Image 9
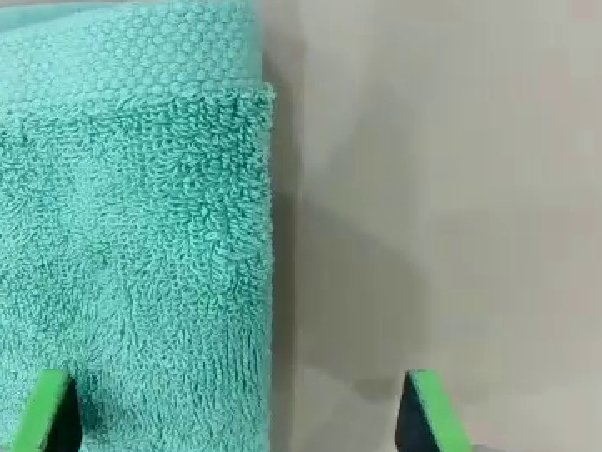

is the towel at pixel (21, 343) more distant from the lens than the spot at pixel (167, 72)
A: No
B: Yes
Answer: B
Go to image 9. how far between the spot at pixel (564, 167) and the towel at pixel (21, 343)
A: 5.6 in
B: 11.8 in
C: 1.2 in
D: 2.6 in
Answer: A
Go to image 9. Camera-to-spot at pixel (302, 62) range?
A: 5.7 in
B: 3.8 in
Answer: A
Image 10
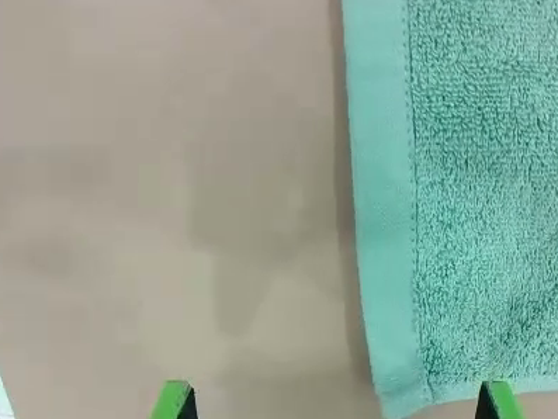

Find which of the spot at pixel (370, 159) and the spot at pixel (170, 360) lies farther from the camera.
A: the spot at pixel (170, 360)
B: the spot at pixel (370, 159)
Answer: A
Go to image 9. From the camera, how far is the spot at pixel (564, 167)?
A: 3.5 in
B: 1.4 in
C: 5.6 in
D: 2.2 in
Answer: C
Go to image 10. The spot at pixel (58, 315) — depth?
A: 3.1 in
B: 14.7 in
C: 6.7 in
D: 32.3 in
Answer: C
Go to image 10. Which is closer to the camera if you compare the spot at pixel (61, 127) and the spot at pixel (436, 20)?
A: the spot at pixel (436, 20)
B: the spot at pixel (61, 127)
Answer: A
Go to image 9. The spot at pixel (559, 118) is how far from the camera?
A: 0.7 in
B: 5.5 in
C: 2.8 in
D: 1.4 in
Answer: B
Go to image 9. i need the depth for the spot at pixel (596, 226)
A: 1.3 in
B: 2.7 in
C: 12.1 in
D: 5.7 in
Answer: D
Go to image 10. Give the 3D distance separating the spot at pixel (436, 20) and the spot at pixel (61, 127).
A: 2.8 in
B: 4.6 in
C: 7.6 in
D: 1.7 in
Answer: B
